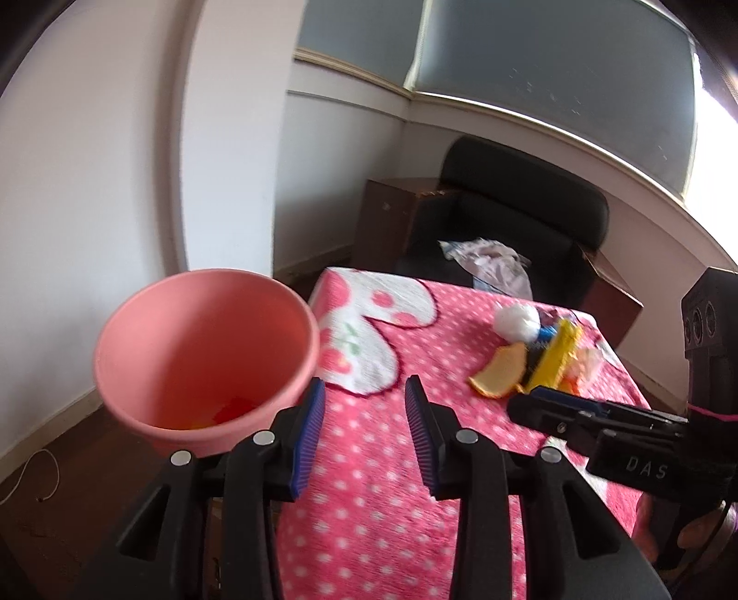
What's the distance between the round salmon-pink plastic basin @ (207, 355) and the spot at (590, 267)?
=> 933 mm.
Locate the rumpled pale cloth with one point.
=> (493, 258)
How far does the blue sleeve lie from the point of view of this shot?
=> Not in the image.
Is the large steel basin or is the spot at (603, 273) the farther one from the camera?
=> No large steel basin in view.
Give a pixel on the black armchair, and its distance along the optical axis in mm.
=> (521, 198), 1036 mm
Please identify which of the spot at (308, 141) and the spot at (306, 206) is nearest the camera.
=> The spot at (308, 141).
